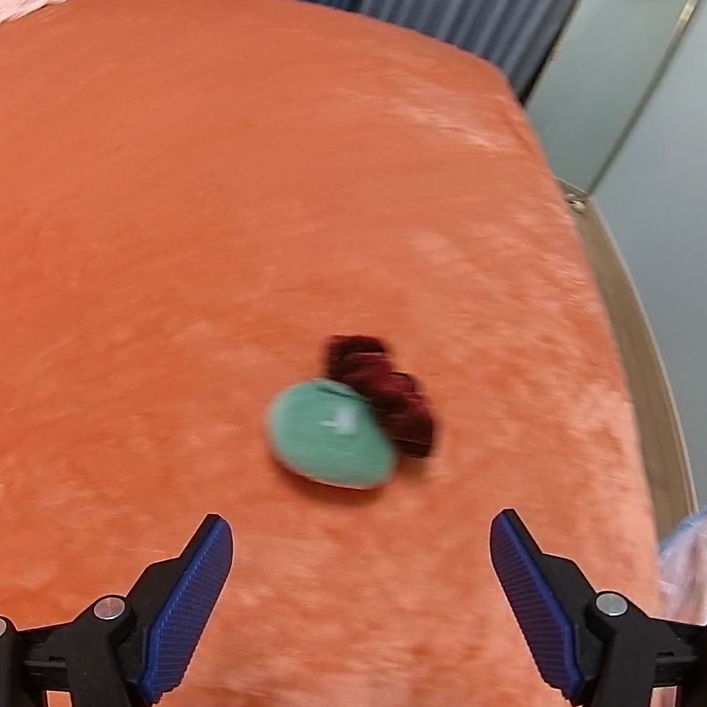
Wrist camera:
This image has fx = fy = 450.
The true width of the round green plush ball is 5 centimetres.
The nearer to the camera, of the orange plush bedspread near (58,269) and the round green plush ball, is the round green plush ball.
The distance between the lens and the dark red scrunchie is 24 centimetres.
